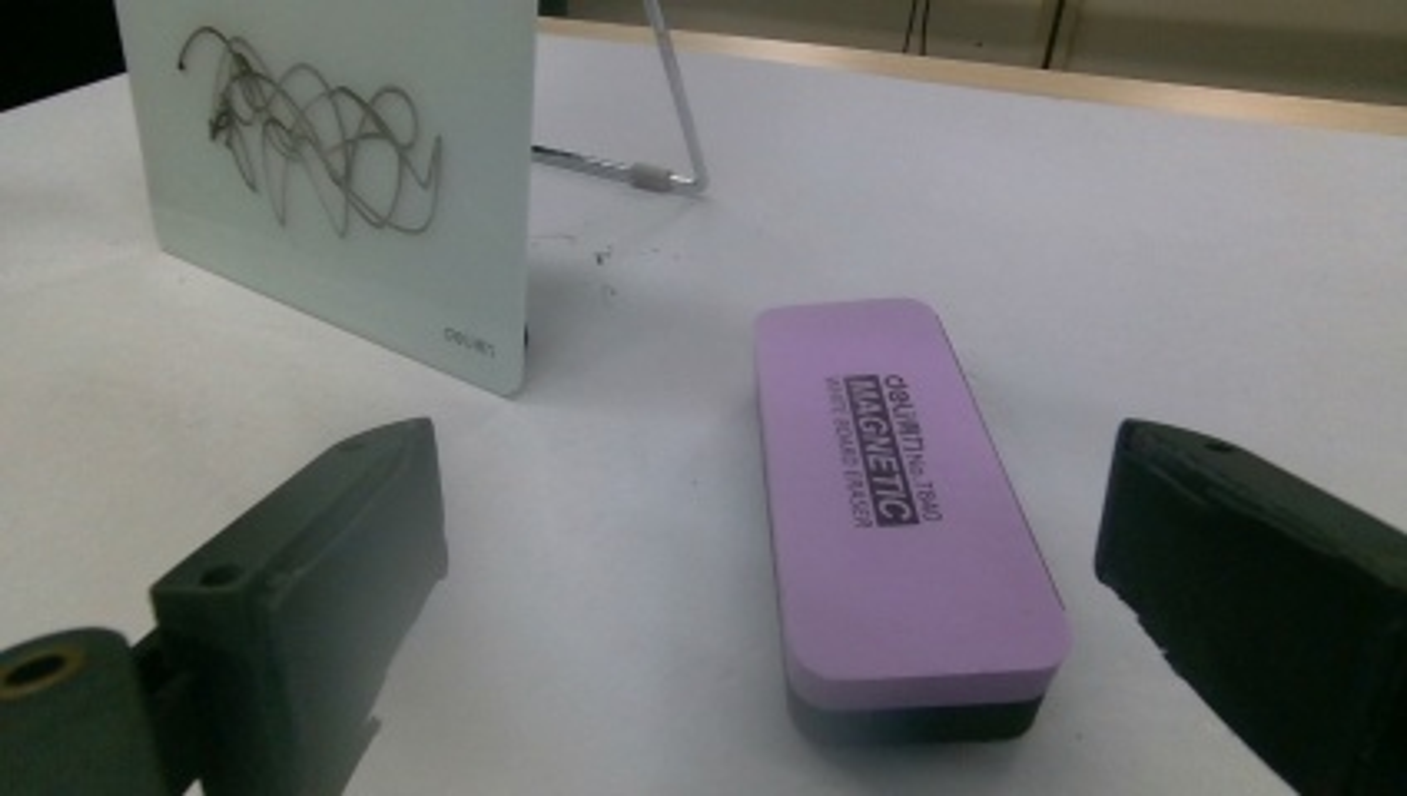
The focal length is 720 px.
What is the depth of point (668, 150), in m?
0.35
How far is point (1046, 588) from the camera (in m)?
0.13
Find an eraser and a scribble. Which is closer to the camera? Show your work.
Eraser: pixel (924, 628), depth ≈ 12.9 cm
Scribble: pixel (290, 124), depth ≈ 24.1 cm
Comparison: 12.9 < 24.1
Closer: eraser
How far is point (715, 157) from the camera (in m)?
0.34
